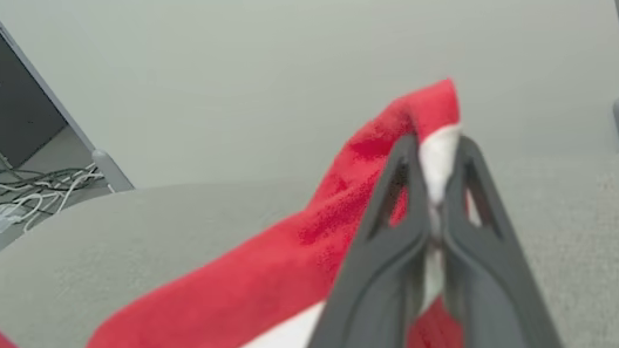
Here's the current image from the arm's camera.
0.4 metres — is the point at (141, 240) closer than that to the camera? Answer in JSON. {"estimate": false}
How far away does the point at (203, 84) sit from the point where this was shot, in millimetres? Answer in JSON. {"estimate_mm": 914}
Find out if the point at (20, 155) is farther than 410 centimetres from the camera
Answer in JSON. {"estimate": false}
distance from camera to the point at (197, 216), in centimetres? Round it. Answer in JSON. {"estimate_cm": 52}
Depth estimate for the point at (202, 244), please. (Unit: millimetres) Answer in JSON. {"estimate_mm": 464}
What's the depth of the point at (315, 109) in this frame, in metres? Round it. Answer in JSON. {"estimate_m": 0.82}
